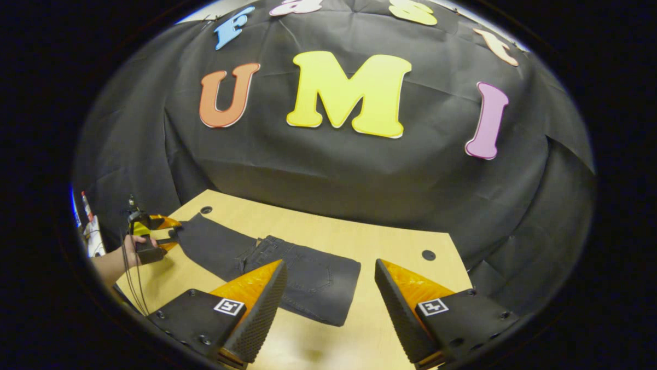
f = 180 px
What is the direct line distance between the spot at (396,117) and the spot at (464,194)? (in millimetres) Just the number. 382
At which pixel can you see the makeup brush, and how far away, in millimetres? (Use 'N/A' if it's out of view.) N/A
Find the counter and give the pixel. (Use 'N/A' if it's out of view.) (363,242)
